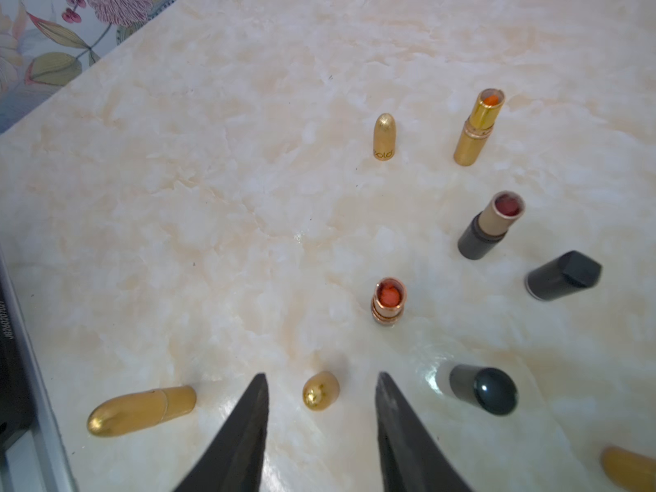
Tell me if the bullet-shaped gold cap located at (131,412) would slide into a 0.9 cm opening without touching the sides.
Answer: No.
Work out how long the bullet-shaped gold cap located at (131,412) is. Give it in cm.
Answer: ~6.8 cm.
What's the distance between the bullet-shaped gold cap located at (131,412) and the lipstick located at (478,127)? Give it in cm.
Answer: ~27.0 cm.
